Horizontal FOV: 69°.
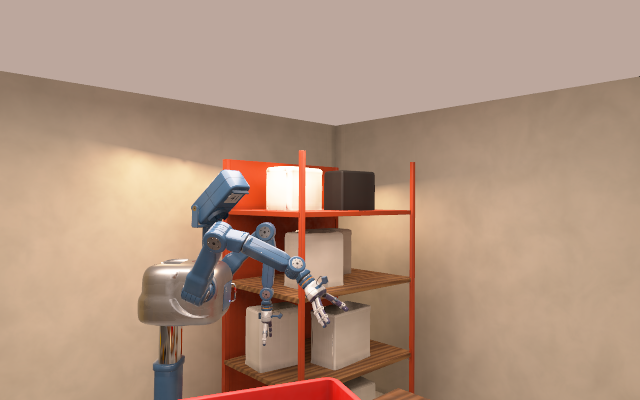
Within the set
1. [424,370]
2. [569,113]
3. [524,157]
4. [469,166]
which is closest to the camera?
[569,113]

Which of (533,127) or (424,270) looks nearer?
(533,127)

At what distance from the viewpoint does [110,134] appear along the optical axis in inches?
116.93

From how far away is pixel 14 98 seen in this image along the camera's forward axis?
261.2 cm

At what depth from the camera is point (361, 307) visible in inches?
116.62

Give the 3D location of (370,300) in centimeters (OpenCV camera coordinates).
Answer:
(44.2, 87.9, 405.5)

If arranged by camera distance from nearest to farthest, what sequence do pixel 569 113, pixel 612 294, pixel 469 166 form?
pixel 612 294
pixel 569 113
pixel 469 166

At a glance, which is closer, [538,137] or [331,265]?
[331,265]

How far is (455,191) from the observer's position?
3.459m

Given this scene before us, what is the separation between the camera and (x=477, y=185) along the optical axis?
3331mm

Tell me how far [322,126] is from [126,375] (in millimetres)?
2546

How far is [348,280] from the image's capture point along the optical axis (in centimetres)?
297.4

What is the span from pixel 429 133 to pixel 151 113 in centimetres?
205.9

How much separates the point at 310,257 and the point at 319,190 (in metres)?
0.546

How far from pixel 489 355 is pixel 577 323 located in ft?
2.159

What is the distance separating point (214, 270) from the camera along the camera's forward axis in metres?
2.071

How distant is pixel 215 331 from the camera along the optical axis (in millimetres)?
3495

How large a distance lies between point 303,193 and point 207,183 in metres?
1.278

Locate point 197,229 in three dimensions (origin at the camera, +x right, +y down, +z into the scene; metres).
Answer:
(-0.896, 0.216, 3.392)

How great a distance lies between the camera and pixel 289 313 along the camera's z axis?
2.830 m

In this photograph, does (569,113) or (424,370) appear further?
(424,370)

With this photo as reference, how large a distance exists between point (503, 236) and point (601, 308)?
28.19 inches

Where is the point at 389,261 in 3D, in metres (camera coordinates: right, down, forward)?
(0.586, 0.518, 3.906)
